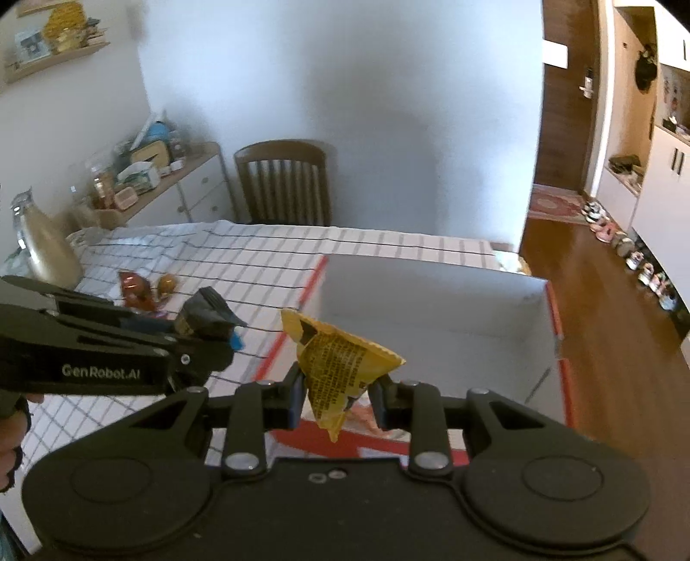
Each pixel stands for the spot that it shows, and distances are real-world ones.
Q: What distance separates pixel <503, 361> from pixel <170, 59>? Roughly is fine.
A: ~1579mm
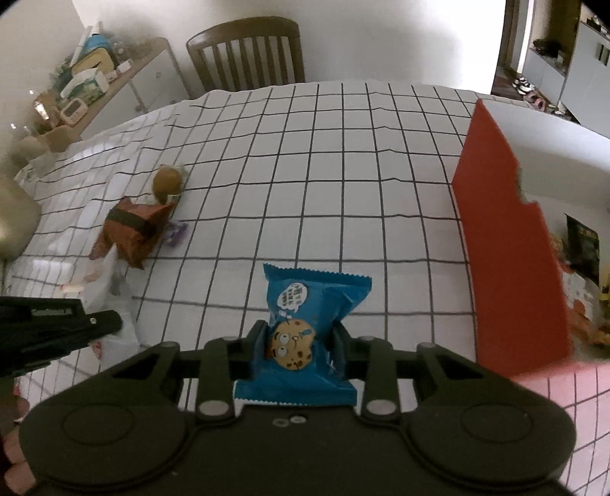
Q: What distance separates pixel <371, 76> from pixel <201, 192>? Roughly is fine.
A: ~965mm
